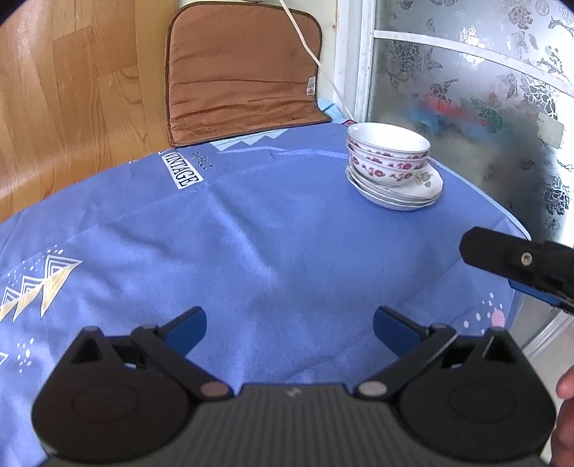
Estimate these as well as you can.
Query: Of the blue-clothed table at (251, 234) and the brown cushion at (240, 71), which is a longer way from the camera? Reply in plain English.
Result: The brown cushion sits farther back.
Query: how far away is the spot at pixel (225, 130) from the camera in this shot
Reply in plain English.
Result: Roughly 49.3 cm from the viewpoint.
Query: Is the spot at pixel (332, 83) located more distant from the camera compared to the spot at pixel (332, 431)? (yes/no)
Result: Yes.
